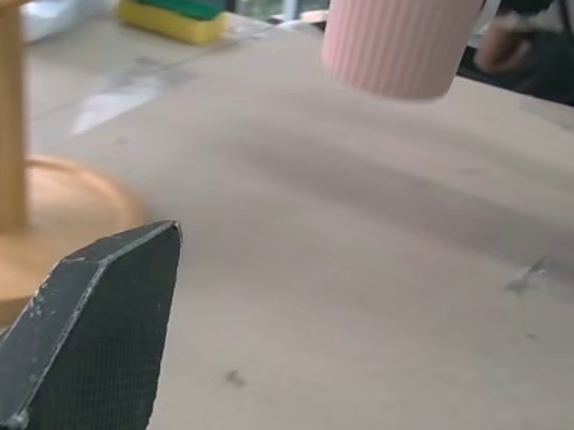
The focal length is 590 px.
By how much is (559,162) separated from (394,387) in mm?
348

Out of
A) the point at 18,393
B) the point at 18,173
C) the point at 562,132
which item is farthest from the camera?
the point at 562,132

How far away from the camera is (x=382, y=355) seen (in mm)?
257

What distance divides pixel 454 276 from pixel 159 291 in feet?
0.840

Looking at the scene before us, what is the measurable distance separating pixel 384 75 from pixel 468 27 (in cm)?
4.7

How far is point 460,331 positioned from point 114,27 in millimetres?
484

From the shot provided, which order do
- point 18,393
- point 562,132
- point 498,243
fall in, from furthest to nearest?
point 562,132 > point 498,243 > point 18,393

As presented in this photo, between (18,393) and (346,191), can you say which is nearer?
(18,393)

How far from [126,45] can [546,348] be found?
1.510 ft

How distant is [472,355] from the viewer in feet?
0.872

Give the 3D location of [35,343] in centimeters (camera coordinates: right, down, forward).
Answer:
(-2.7, 1.4, 6.5)

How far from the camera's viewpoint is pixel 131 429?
3.16 inches

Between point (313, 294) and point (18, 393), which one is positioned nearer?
point (18, 393)

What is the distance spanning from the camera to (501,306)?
0.304 metres

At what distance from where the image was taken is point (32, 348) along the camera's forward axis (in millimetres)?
65

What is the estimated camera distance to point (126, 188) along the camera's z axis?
0.342 m

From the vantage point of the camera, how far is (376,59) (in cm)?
28.5

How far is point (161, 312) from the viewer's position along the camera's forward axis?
0.304 feet

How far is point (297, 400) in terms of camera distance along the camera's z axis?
0.227m

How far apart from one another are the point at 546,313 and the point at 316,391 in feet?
0.476

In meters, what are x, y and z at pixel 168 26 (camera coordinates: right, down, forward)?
(-0.116, -0.187, 0.590)

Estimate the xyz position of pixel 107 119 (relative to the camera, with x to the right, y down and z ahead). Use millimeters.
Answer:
(-123, -67, 418)

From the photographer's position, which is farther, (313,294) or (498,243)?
(498,243)
